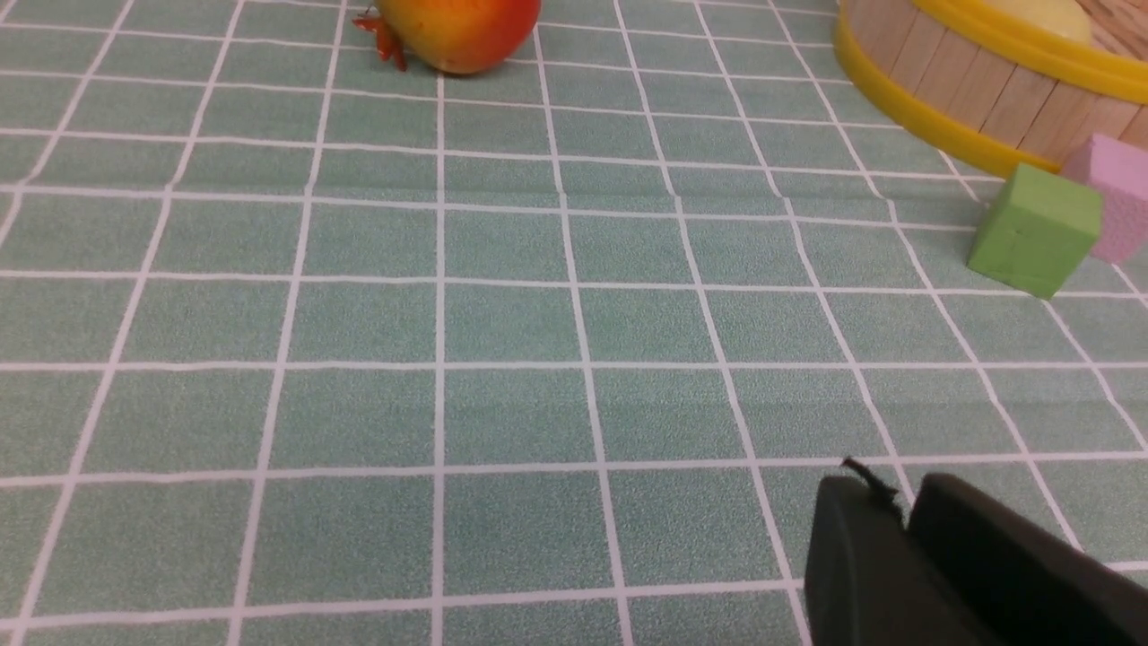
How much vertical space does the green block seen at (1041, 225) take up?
About 3.5 centimeters.
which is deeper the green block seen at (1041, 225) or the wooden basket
The wooden basket.
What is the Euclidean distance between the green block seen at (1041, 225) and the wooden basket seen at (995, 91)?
About 8.6 centimeters.
